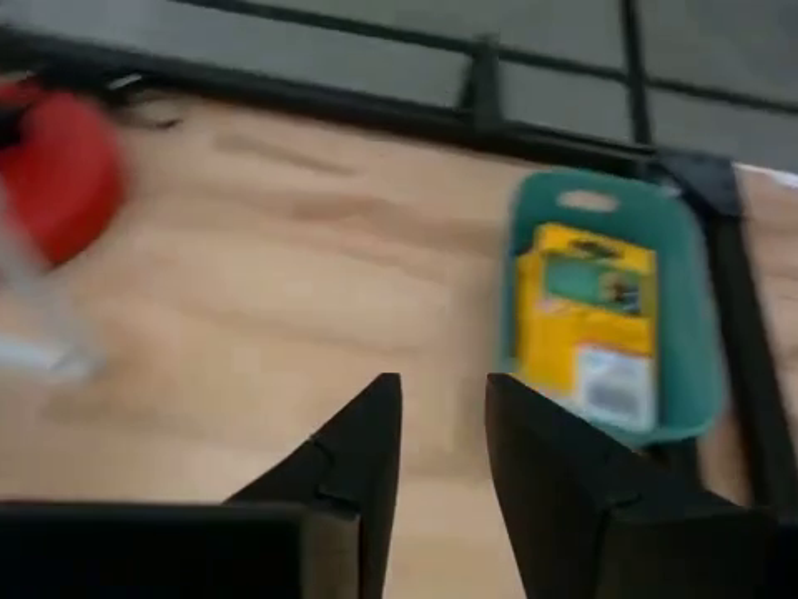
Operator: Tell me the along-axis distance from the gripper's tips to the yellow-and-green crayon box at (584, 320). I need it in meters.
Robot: Around 0.178 meters forward.
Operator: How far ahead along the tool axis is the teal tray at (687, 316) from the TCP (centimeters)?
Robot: Around 17.0 centimeters forward.
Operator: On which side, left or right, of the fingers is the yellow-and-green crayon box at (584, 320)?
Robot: Confirmed: right.
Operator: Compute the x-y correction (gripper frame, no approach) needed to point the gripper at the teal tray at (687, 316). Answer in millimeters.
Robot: Move the gripper 146 millimeters to the right and 53 millimeters down.
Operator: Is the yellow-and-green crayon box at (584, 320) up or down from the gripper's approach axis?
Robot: Move down.
